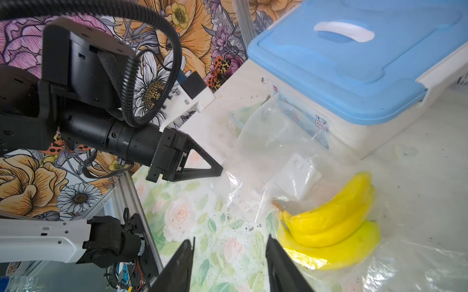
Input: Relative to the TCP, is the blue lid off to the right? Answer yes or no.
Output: Yes
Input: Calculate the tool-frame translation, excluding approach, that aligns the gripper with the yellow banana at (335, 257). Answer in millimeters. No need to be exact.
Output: right: 159 and down: 154
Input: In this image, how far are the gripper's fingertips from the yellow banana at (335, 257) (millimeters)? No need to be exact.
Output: 241
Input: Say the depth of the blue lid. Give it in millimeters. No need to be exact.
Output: 234
